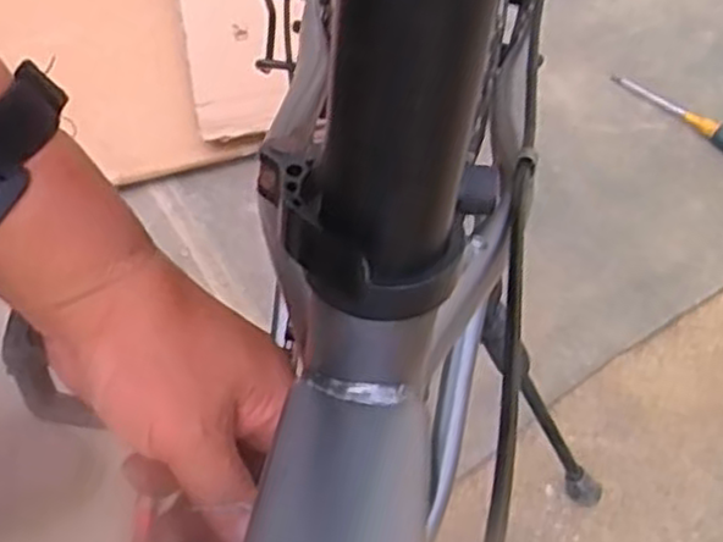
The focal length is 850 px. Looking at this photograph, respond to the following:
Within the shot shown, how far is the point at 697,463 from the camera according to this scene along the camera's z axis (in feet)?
2.46

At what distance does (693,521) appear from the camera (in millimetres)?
730

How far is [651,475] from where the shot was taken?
753 millimetres

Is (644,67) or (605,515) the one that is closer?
(605,515)

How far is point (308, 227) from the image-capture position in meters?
0.17

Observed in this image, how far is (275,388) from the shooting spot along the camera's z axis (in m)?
0.34

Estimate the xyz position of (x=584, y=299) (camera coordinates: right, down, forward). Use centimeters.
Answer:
(21.8, 2.8, 82.8)

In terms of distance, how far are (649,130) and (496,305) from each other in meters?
0.43

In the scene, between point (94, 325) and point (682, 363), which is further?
point (682, 363)

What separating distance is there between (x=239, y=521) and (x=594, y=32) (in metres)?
0.83

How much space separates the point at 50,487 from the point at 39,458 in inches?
1.41

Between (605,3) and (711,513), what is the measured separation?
2.024ft

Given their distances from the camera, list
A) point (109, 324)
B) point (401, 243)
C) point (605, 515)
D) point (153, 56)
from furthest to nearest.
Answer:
point (153, 56)
point (605, 515)
point (109, 324)
point (401, 243)

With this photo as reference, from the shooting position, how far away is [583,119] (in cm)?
93.0

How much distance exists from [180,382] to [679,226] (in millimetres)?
687

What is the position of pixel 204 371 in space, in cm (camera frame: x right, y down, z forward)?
(-5.8, 3.7, 31.5)

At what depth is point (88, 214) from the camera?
0.31 meters

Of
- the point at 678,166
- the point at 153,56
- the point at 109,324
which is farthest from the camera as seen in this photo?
the point at 153,56

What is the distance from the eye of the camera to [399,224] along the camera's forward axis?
0.17m

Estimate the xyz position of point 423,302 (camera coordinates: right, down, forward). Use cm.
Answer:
(1.3, 0.7, 18.3)

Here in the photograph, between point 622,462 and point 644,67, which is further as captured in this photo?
point 644,67

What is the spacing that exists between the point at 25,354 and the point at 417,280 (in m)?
0.32

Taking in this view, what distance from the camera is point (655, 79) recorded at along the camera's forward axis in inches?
37.64
